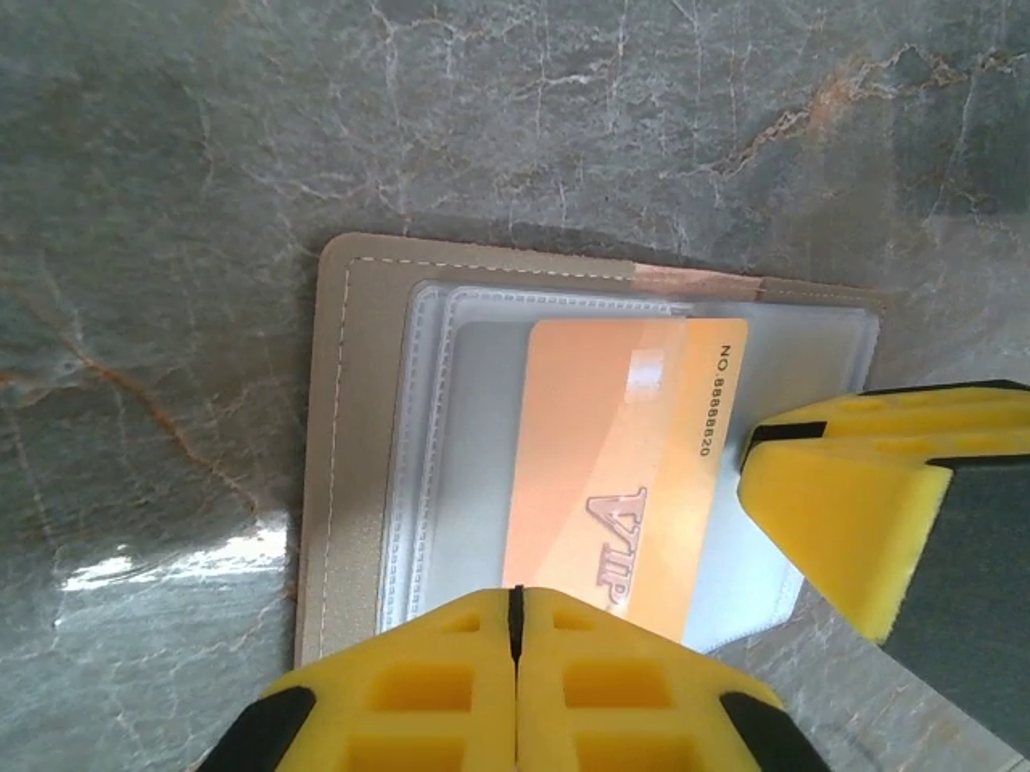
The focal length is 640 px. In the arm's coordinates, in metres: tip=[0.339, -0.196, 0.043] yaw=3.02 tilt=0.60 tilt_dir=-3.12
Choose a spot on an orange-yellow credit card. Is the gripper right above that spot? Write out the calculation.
Orange-yellow credit card: at (628, 398)
Spot straight below the gripper: (432, 535)
Gap right in the image ≈ 0.043 m
Gap up in the image ≈ 0.017 m
Image right, in the arm's axes = (cos(yaw), sin(yaw)) = (cos(3.02), sin(3.02)) = (-0.993, 0.121)
Image up, in the arm's axes = (-sin(yaw), cos(yaw)) = (-0.121, -0.993)
Move = gap right · image right + gap up · image up = 0.043 · (-0.993, 0.121) + 0.017 · (-0.121, -0.993) = (-0.045, -0.012) m
Target = tip + move = (0.339, -0.196) + (-0.045, -0.012) = (0.294, -0.208) m
Distance to move = √((-0.045)² + (-0.012)²) = 0.047 m
Lined up (within 0.02 m)? 0.047 ≥ 0.02, so no
